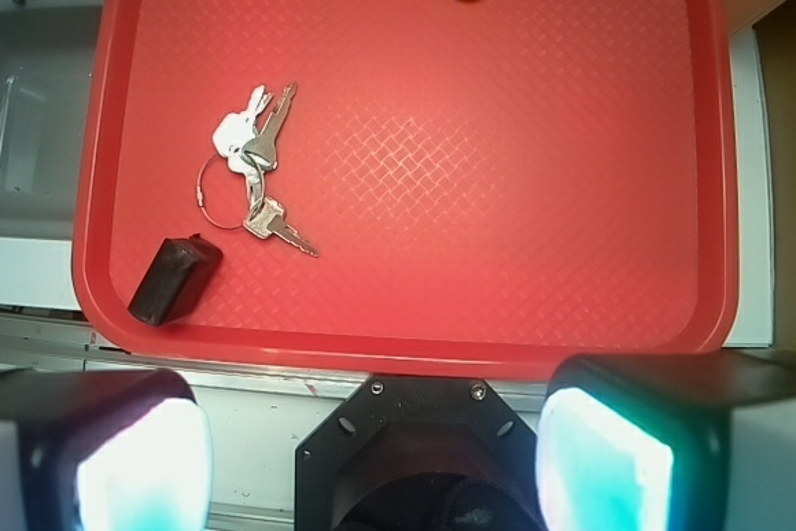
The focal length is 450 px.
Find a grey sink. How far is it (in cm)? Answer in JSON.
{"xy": [10, 132], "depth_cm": 32.2}
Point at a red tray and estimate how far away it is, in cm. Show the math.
Position in the image: (518, 240)
Opposite edges: (88, 122), (733, 154)
Apparent size = √((733 - 88)² + (154 - 122)²) = 646 px
Actual size ≈ 42.8 cm
Depth = focal length × actual size / apparent size = 450 × 42.8 / 646 = 29.8 cm
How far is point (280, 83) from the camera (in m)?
0.305
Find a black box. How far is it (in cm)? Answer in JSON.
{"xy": [174, 279], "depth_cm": 24.8}
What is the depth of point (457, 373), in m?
0.272
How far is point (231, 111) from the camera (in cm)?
30.4
